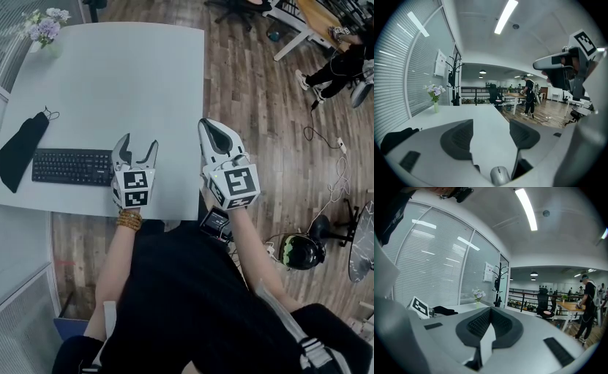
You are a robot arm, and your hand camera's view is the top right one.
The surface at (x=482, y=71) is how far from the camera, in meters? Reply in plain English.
In camera coordinates, the surface at (x=482, y=71) has a depth of 3.946 meters.

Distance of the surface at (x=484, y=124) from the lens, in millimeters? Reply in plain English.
The camera sees the surface at (x=484, y=124) at a depth of 409 millimeters.

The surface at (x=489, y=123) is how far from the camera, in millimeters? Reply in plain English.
The camera sees the surface at (x=489, y=123) at a depth of 431 millimeters.

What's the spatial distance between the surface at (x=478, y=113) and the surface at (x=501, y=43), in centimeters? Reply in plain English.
The distance of the surface at (x=478, y=113) from the surface at (x=501, y=43) is about 359.5 centimeters.

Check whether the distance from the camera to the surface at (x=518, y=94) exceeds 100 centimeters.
Yes

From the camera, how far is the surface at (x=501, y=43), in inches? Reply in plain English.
The distance between the lens and the surface at (x=501, y=43) is 95.0 inches.

